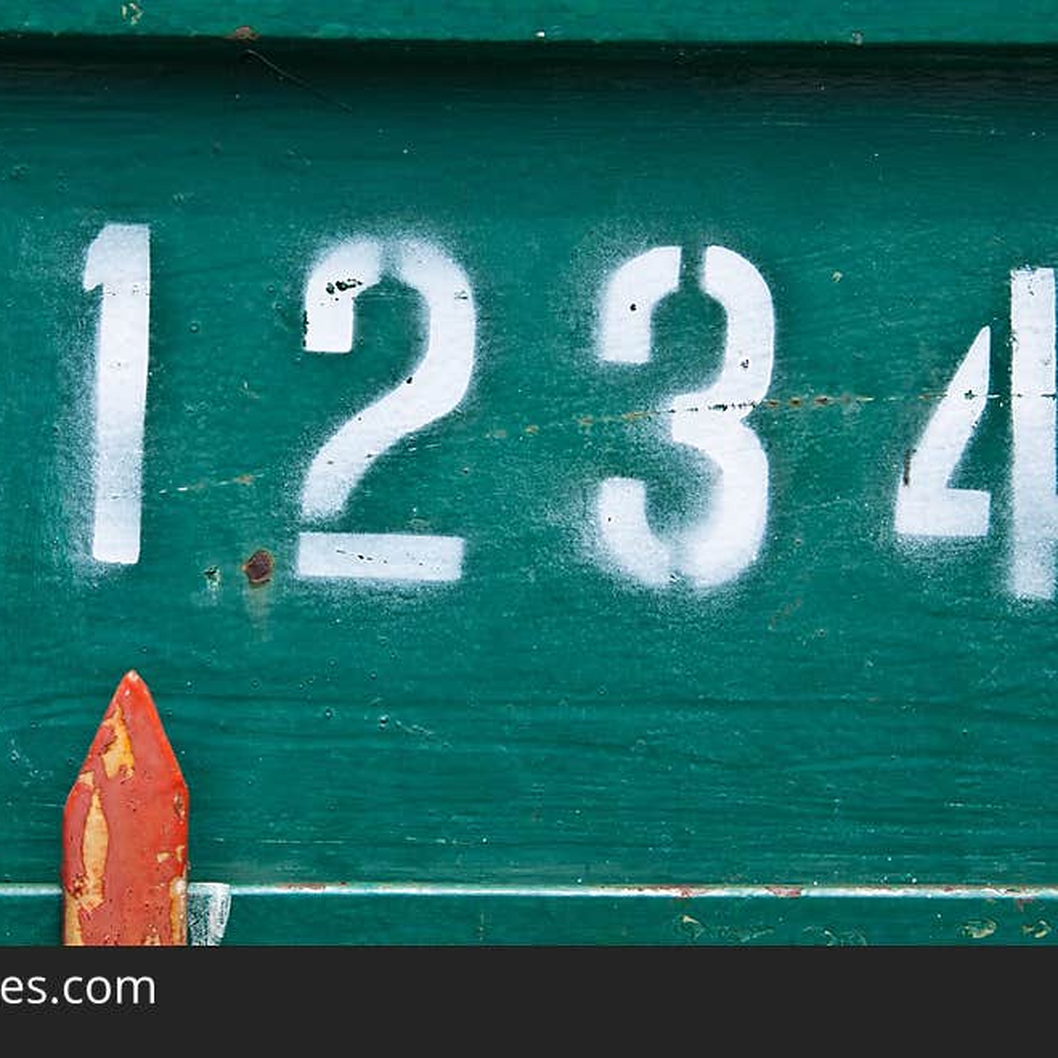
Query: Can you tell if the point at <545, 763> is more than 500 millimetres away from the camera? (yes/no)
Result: yes
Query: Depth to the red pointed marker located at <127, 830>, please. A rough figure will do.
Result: ~627 millimetres
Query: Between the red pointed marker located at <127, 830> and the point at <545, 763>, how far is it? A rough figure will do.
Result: ~128 millimetres
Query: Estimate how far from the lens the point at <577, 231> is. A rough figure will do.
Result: ~639 millimetres
